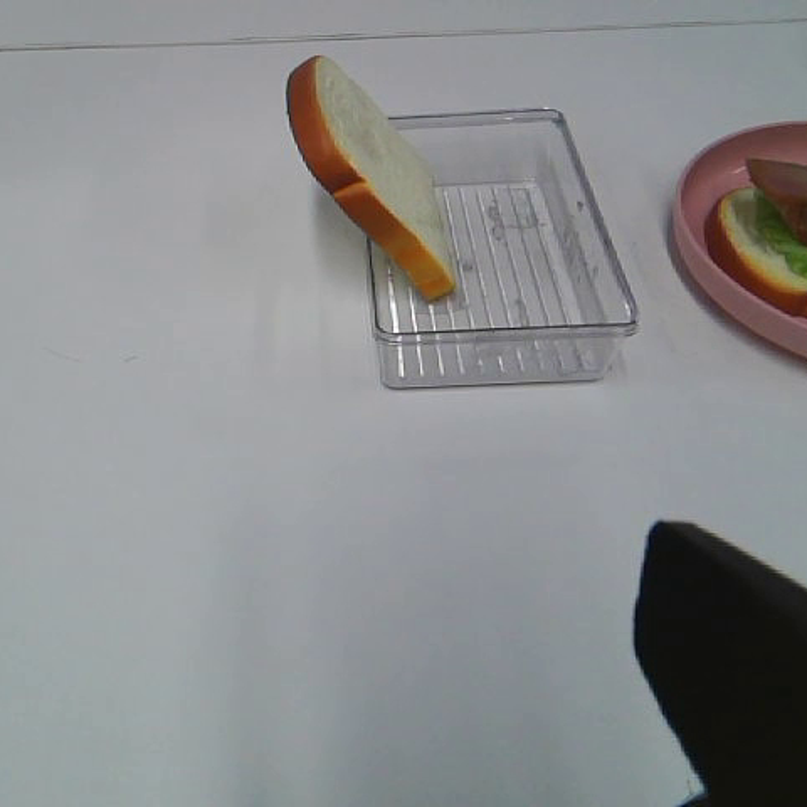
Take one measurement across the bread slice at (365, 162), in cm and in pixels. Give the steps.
Physical size ≈ 14.3 cm
Edge pixels: (290, 75), (453, 265)
Size in pixels = √((453 - 290)² + (265 - 75)²) = 250 px
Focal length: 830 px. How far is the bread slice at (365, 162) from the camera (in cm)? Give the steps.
Depth = focal length · physical size / size in pixels = 830 · 14.3 / 250 = 47.5 cm
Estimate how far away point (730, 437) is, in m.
0.427
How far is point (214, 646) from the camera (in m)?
0.364
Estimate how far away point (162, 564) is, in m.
0.391
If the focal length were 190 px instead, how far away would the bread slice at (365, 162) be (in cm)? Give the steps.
Depth = focal length · physical size / size in pixels = 190 · 14.3 / 250 = 10.9 cm
